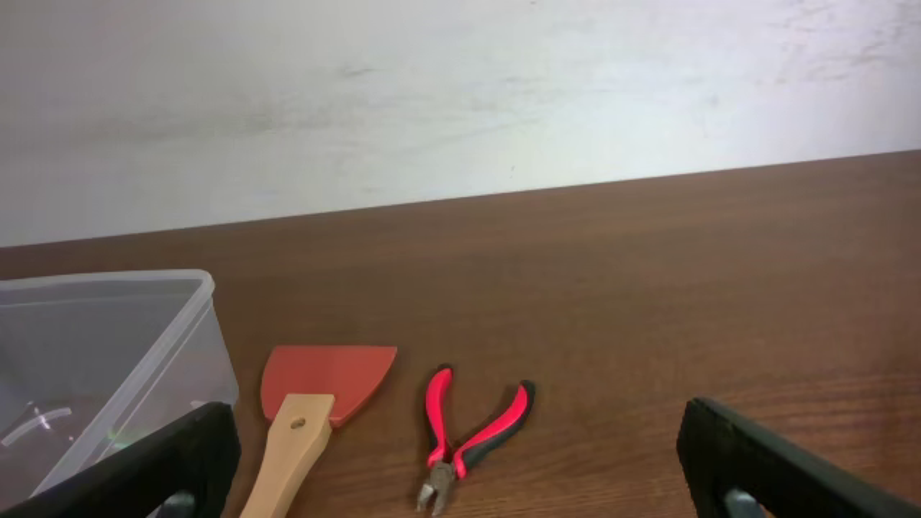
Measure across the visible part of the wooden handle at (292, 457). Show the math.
True size ≈ 3.1 cm
Edges: (265, 448), (312, 465)
Size in pixels = √((312 − 265)² + (465 − 448)²) = 50 px
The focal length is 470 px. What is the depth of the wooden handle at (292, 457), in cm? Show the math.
Depth = focal length × true size / size in pixels = 470 × 3.1 / 50 = 29.1 cm
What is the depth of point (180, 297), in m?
0.300
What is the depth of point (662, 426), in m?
0.297
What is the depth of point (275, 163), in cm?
59.2
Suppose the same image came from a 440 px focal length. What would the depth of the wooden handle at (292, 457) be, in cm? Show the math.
Depth = focal length × true size / size in pixels = 440 × 3.1 / 50 = 27.3 cm
